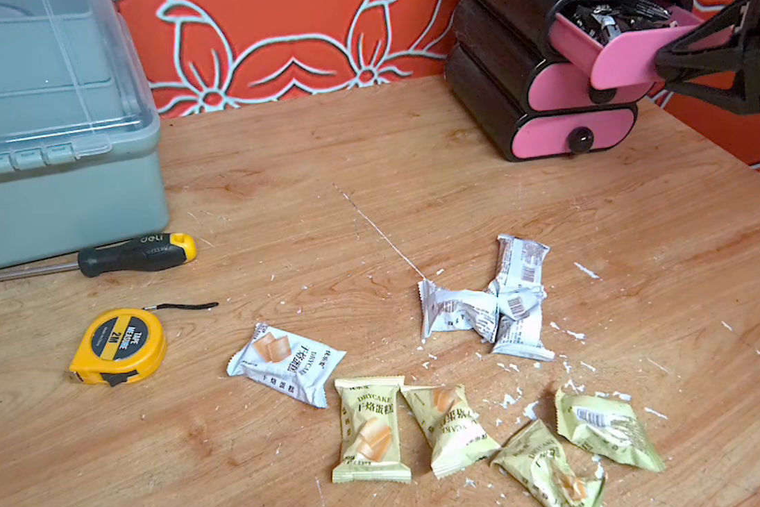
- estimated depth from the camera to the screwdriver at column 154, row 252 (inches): 16
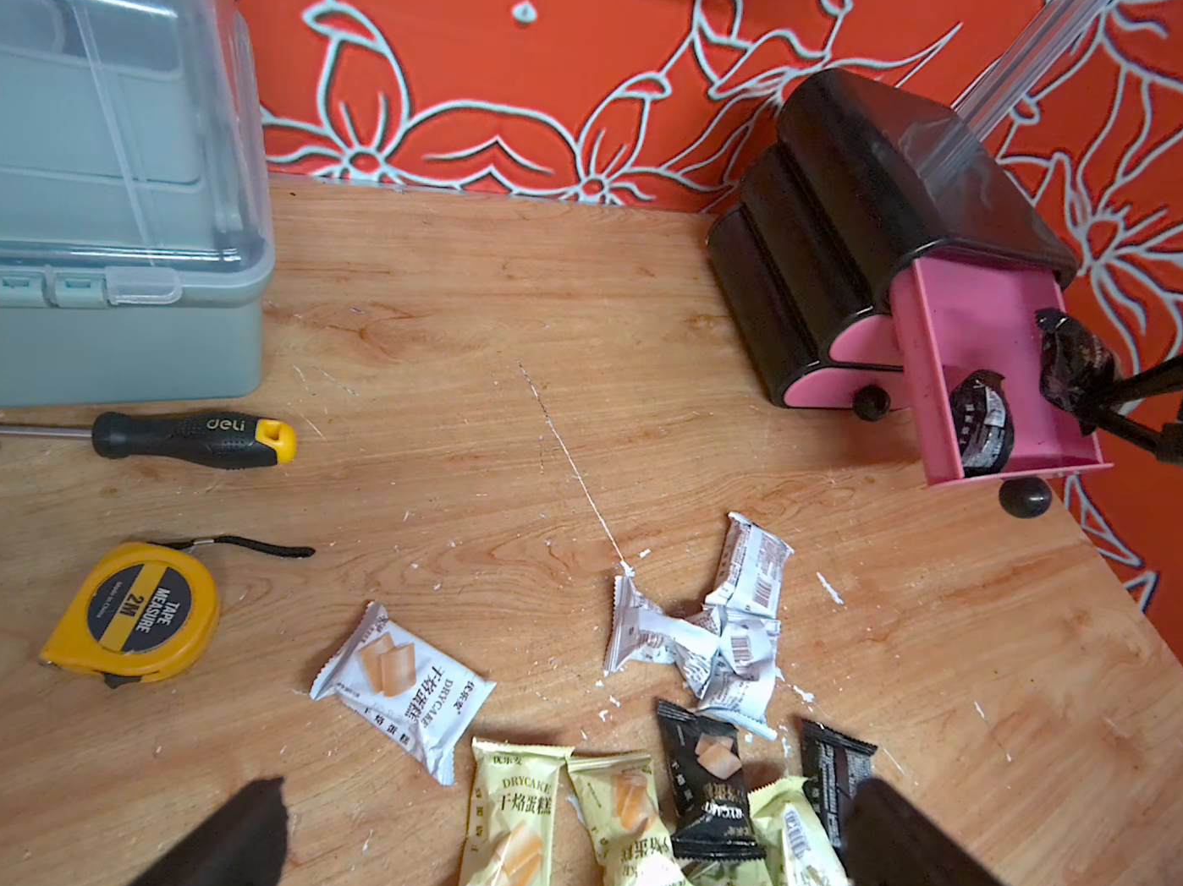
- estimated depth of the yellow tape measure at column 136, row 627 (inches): 10
